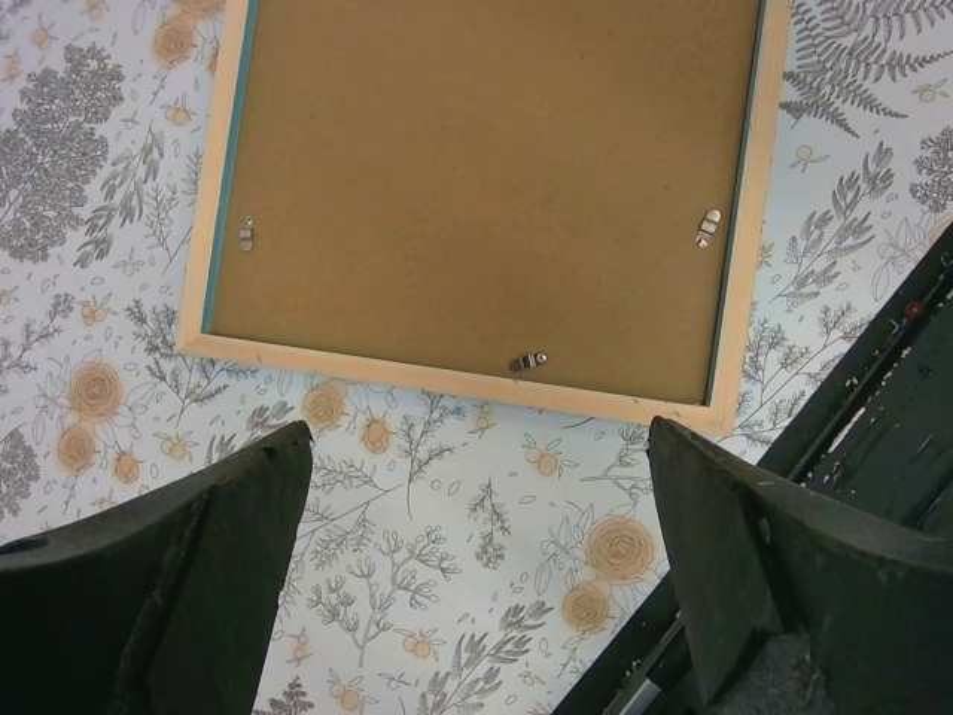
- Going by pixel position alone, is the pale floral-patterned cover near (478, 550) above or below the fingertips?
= below
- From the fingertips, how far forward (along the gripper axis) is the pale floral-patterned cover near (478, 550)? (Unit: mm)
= 60
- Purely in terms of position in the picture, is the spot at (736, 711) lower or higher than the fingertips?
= lower
